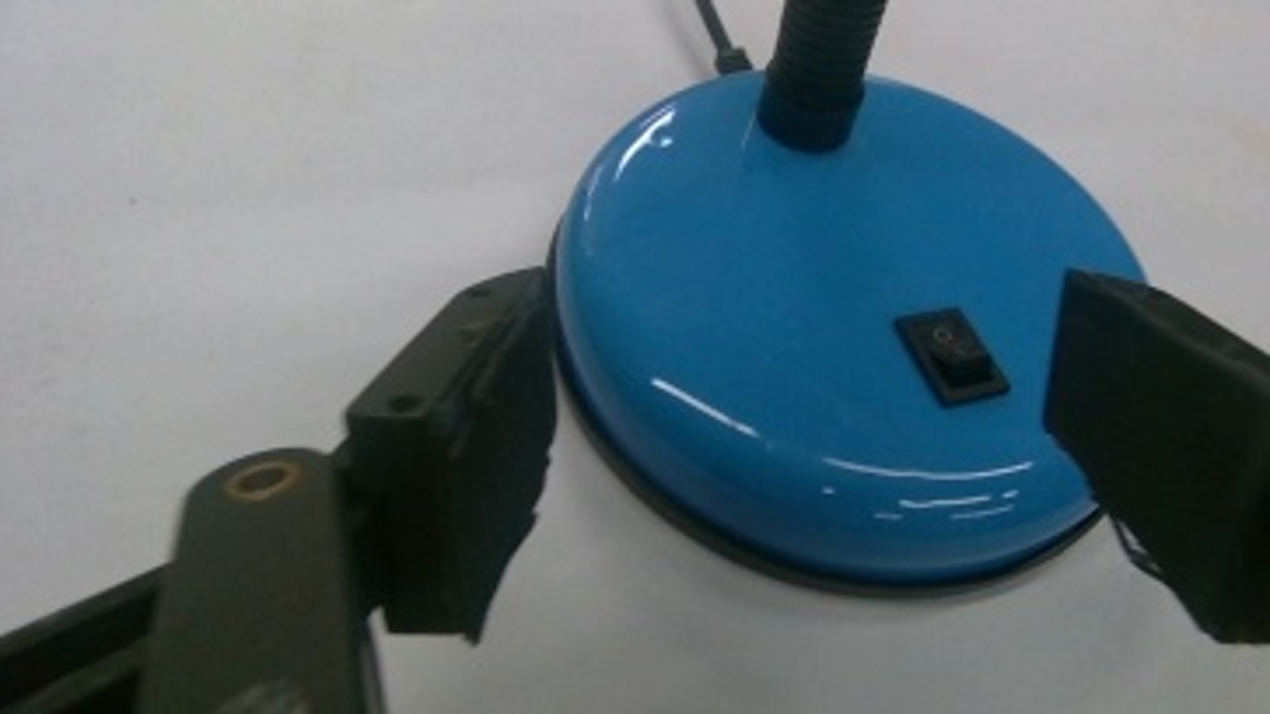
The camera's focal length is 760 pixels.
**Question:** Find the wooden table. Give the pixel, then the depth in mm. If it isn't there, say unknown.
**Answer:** unknown

**Question:** Locate the little black rocker switch with one point. If it isn't there, say unknown.
**Answer:** x=949, y=362

